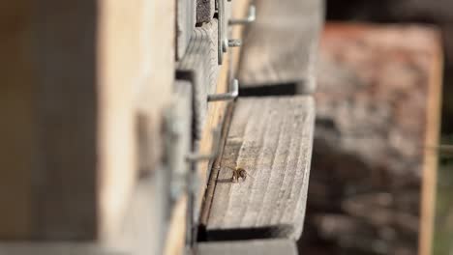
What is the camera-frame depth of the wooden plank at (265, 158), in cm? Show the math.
Edge pixels: (269, 97), (253, 239)
Real size across the line of sight ≈ 12.2 cm
Apparent size = √((269 - 253)² + (239 - 97)²) = 143 px
Focal length ≈ 1620 px
Distance = focal length · real size / apparent size = 1620 · 12.2 / 143 = 138.2 cm
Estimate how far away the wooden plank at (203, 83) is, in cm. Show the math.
Edge pixels: (213, 19), (196, 139)
Real size across the line of sight ≈ 9.8 cm
Apparent size = √((213 - 196)² + (139 - 19)²) = 121 px
Distance = focal length · real size / apparent size = 1620 · 9.8 / 121 = 131.2 cm
